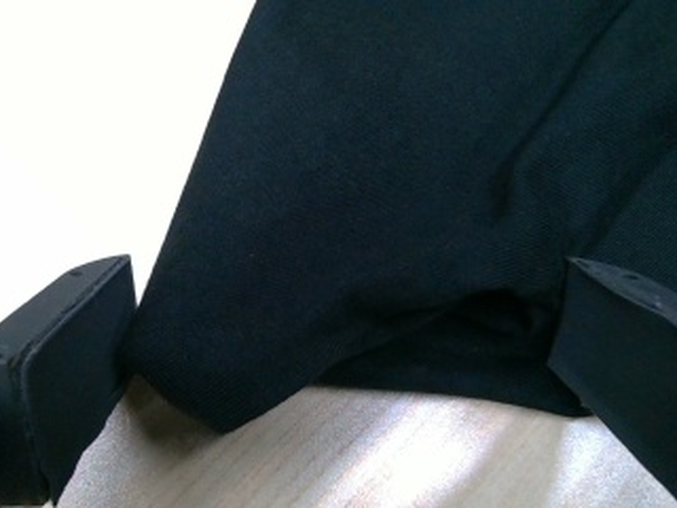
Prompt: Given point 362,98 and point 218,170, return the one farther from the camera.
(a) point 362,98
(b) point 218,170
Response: a

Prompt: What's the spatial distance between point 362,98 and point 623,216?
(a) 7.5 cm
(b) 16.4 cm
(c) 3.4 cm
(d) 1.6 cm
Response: a

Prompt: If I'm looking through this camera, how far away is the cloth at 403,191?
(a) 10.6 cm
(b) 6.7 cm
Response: a

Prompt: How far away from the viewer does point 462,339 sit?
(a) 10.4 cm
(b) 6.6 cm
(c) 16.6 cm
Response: a

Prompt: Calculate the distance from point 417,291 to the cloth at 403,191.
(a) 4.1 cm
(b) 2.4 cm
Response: b

